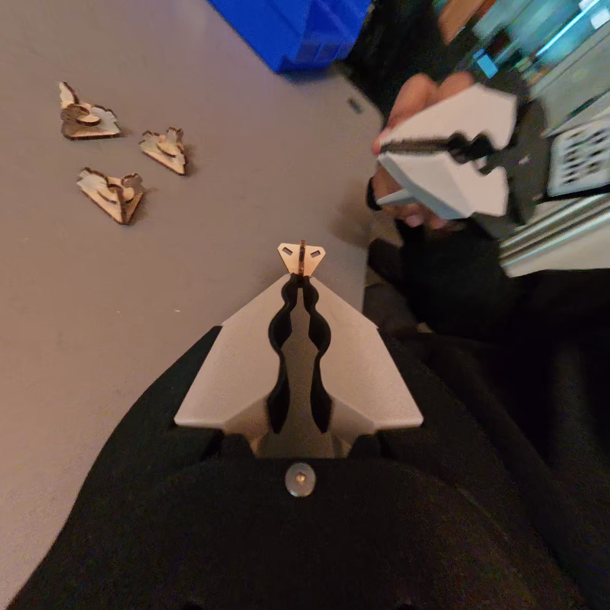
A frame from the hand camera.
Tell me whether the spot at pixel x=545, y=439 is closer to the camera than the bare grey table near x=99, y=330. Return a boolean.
False
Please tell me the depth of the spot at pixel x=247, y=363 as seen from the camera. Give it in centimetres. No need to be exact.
8 centimetres or so.
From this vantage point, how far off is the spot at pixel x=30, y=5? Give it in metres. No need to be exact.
Close to 0.18 metres.
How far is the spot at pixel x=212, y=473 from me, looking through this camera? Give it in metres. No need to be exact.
It's roughly 0.05 metres from the lens.
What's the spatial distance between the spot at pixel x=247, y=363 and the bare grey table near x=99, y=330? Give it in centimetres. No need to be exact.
The distance is about 9 centimetres.
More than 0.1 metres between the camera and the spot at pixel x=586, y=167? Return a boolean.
True
